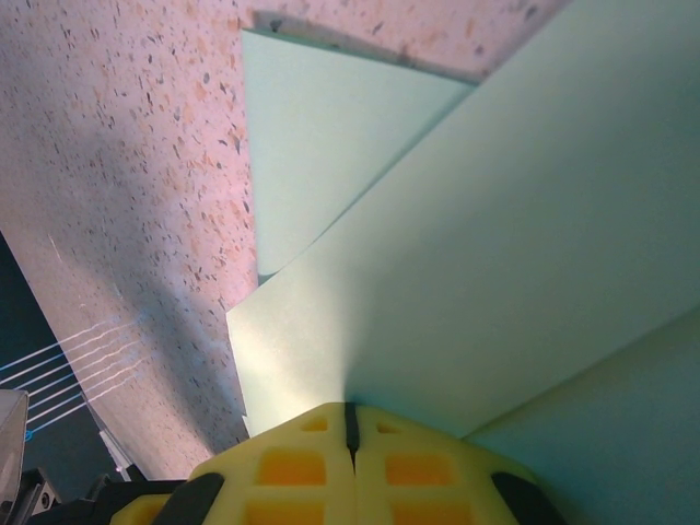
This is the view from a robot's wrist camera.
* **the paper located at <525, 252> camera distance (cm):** 5.3
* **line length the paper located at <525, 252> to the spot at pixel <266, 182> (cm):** 5.1
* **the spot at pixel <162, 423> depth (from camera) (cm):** 27.2
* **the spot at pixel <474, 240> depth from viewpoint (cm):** 5.8
